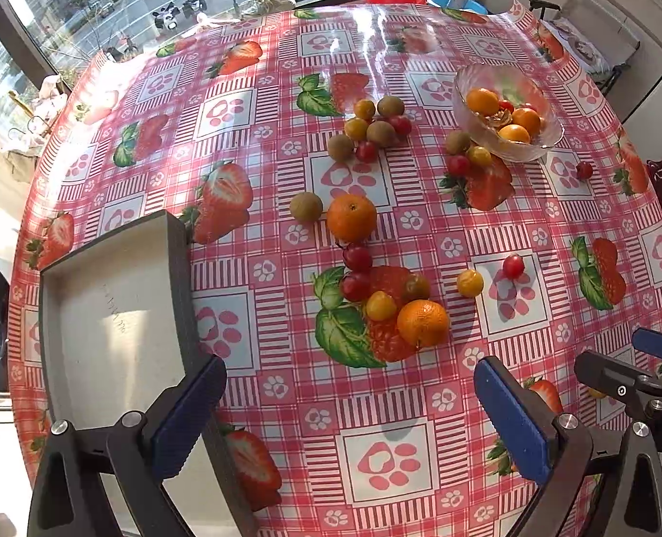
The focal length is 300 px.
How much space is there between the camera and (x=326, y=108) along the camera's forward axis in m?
0.289

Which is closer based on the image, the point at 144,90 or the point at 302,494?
the point at 302,494

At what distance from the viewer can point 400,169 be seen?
26.3cm

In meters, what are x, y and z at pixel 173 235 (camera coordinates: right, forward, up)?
(-0.135, 0.229, 0.028)

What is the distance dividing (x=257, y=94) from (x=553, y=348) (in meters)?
0.412

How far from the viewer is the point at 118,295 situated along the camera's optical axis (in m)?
0.241

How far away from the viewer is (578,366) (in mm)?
118

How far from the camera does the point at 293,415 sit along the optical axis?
21.1 centimetres

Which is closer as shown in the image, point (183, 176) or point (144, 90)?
point (183, 176)

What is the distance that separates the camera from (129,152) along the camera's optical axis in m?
0.301

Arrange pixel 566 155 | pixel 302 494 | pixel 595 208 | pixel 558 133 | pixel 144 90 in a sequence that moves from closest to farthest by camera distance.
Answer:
1. pixel 302 494
2. pixel 558 133
3. pixel 595 208
4. pixel 566 155
5. pixel 144 90

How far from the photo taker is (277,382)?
0.219m

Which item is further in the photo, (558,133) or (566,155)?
(566,155)

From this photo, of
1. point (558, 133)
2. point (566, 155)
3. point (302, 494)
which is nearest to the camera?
point (302, 494)

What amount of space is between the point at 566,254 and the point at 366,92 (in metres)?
0.274

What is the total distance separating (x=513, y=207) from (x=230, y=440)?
33.0cm

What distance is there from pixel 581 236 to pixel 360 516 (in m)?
0.343

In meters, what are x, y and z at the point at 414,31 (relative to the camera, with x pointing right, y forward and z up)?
(0.119, 0.331, 0.359)

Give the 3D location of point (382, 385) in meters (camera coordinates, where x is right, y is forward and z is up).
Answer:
(0.038, 0.213, -0.089)

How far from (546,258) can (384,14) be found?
43.9cm

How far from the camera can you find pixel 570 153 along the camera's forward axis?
0.260 metres

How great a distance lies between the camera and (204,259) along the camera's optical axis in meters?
0.249

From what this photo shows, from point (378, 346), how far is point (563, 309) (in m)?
0.180
